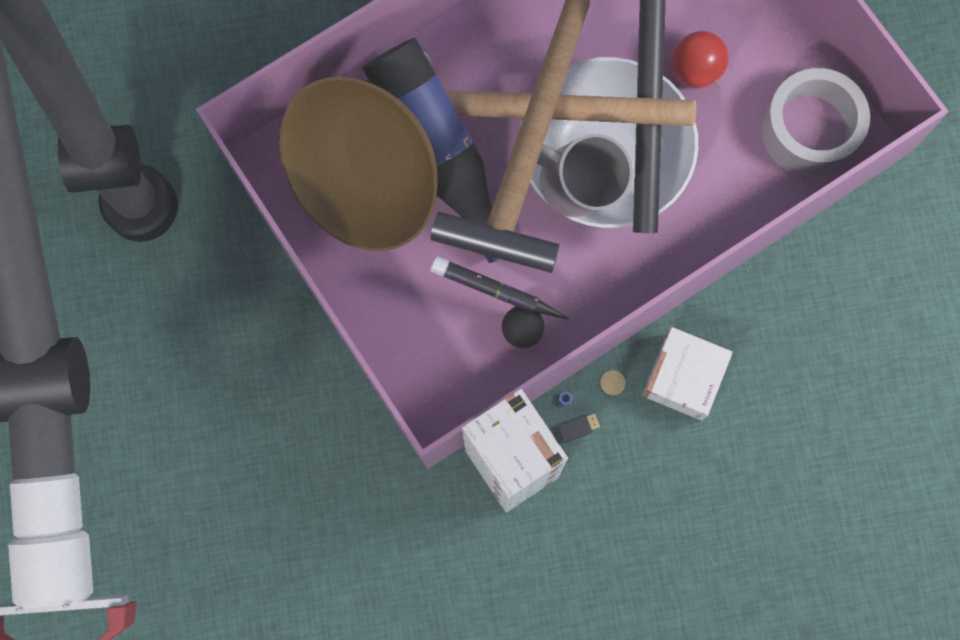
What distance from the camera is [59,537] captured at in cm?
98.5

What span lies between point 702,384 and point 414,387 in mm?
286

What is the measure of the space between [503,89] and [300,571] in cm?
53.7

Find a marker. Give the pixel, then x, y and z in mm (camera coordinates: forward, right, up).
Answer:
(492, 287), at (1361, 12, 32)

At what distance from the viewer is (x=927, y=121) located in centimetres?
132.8

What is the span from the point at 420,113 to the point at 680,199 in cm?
29.1

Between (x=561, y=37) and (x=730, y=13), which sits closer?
(x=561, y=37)

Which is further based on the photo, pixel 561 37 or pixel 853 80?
pixel 853 80

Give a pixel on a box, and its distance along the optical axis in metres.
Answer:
[687, 374], 1.361 metres

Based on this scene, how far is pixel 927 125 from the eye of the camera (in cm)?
132.8

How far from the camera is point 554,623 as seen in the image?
135.3 centimetres

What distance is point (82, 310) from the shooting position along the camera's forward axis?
1420 millimetres

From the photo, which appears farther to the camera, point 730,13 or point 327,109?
point 730,13

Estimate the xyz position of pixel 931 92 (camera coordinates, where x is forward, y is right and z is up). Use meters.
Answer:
(1.334, 0.433, 0.218)

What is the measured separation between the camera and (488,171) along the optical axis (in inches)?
56.84

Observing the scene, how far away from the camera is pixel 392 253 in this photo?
1427mm

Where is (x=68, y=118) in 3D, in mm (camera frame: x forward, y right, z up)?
(1179, -349, 171)

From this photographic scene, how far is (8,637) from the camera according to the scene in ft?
3.323

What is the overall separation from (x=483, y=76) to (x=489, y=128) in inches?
2.28
